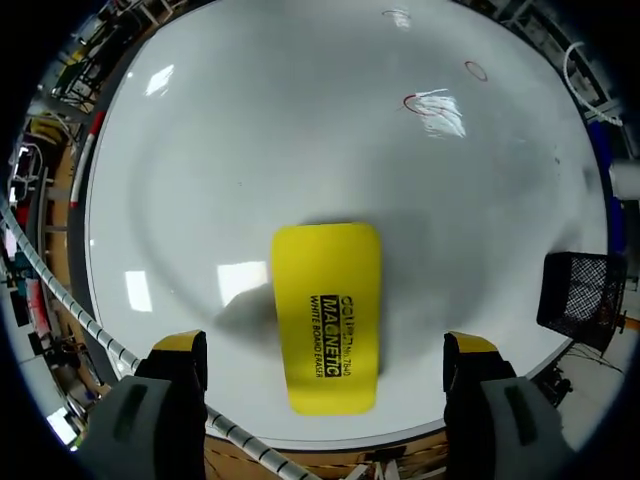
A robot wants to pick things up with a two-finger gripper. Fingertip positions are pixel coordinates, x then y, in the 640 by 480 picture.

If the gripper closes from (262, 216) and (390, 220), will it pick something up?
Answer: No

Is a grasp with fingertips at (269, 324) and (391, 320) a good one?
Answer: Yes

